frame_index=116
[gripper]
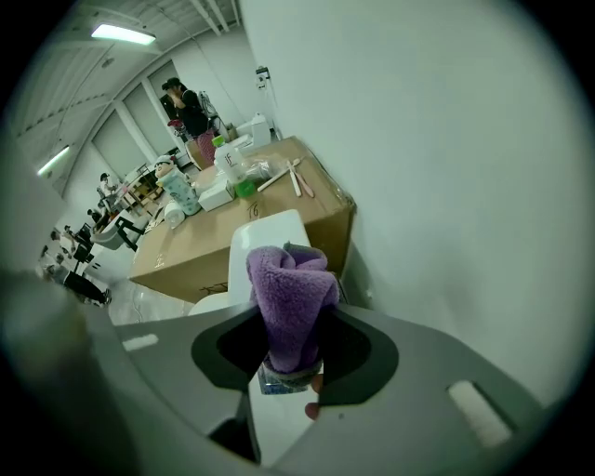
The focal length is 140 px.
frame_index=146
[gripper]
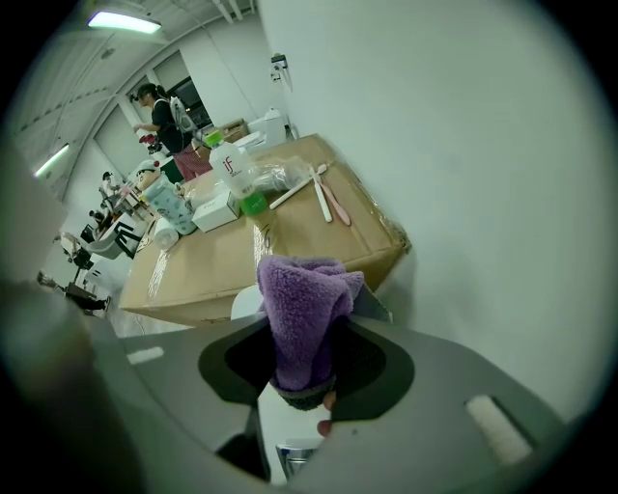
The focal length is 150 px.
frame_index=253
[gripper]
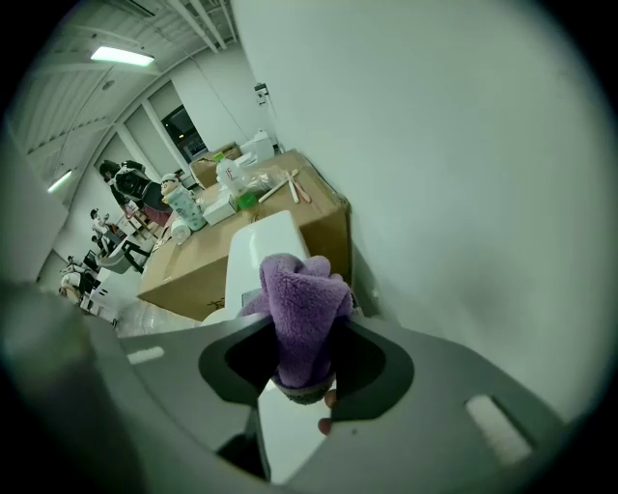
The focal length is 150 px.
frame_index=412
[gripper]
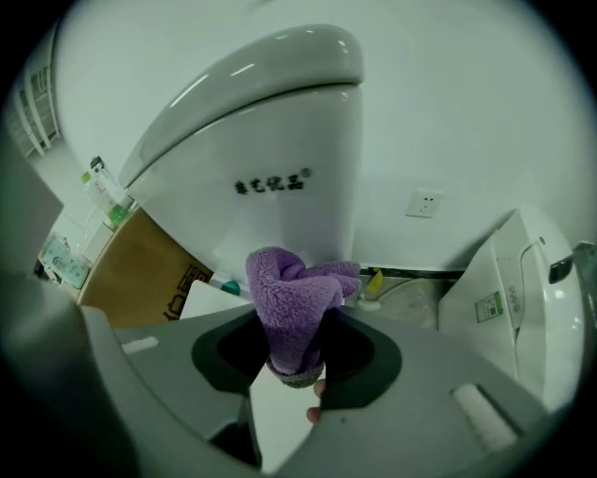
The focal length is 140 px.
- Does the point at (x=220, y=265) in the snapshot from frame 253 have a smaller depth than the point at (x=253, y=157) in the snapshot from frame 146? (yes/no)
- Yes
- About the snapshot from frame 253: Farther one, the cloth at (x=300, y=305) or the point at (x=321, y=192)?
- The point at (x=321, y=192)
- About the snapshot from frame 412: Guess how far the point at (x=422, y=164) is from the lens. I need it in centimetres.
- About 22.5 cm
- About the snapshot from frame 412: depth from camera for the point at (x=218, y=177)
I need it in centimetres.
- About 9.1 cm
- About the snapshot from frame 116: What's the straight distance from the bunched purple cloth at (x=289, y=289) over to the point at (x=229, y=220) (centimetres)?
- About 37.9 cm
